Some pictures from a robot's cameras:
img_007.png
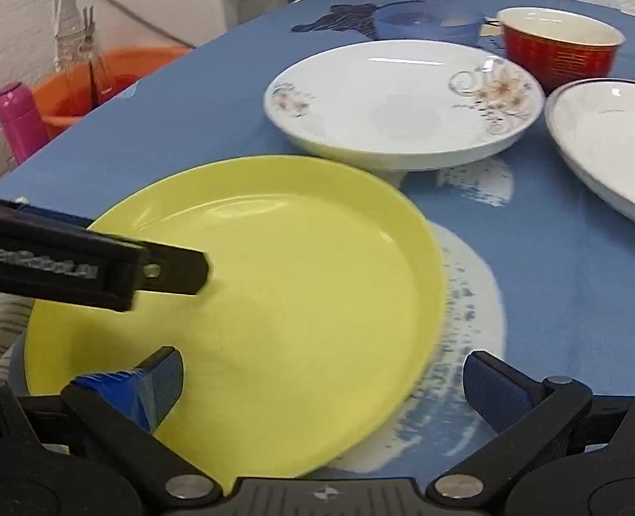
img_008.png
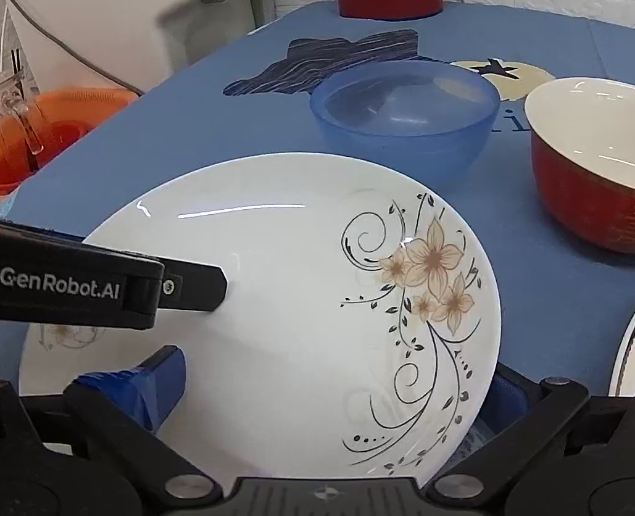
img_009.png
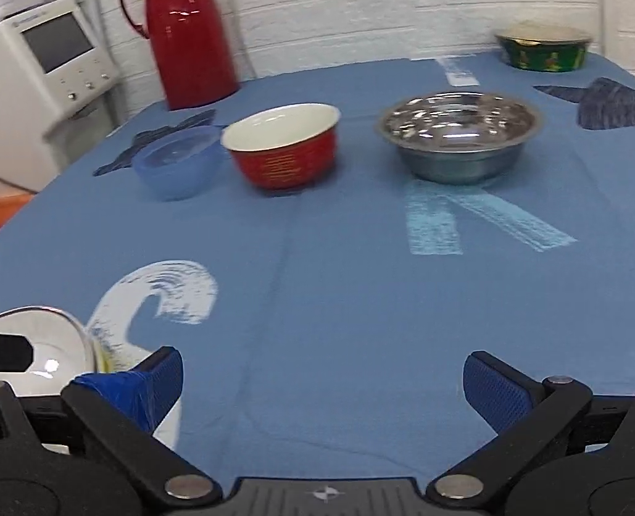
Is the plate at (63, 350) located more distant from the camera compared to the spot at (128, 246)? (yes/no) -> no
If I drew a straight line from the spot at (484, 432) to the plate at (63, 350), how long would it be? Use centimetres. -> 24.7 cm
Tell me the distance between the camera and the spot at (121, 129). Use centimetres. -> 75.9 cm
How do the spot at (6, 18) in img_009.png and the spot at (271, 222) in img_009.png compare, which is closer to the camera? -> the spot at (271, 222) in img_009.png
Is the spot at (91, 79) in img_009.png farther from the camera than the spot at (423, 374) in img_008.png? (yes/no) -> yes
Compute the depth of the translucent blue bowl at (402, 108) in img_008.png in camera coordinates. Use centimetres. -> 28.5 cm
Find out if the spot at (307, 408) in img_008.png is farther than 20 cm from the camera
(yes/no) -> no
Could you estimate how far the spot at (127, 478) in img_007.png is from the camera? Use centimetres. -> 6.2 cm
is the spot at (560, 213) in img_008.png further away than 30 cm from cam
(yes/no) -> no
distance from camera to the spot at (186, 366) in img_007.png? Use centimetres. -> 17.3 cm
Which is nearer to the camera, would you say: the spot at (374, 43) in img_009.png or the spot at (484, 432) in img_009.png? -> the spot at (484, 432) in img_009.png
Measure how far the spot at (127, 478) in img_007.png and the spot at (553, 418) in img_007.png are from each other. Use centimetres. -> 7.4 cm
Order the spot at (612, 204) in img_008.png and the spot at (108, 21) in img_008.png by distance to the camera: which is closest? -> the spot at (612, 204) in img_008.png
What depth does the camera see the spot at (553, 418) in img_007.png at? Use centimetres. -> 7.4 cm
